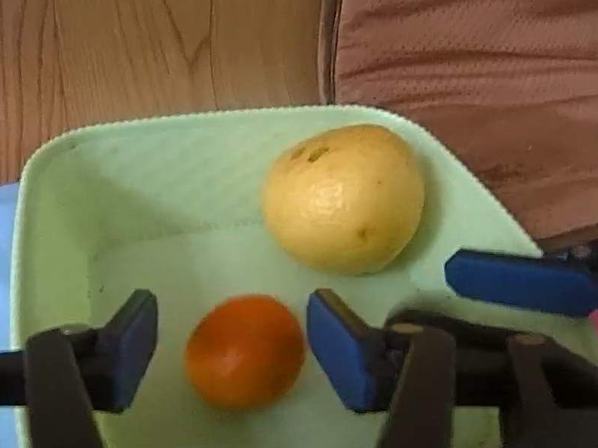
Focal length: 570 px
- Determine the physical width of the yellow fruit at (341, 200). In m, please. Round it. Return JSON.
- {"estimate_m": 0.06}
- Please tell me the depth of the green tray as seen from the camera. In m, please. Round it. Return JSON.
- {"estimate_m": 0.24}
